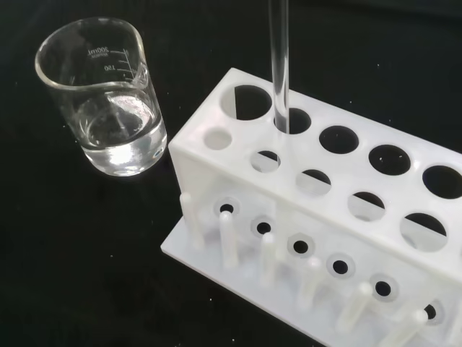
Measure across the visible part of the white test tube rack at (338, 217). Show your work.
True size ≈ 13.2 cm
Edges: (286, 322), (363, 117)
Size in pixels = √((363 − 286)² + (322 − 117)²) = 219 px
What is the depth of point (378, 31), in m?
0.420
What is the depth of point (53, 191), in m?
0.339
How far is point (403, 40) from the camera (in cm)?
41.1
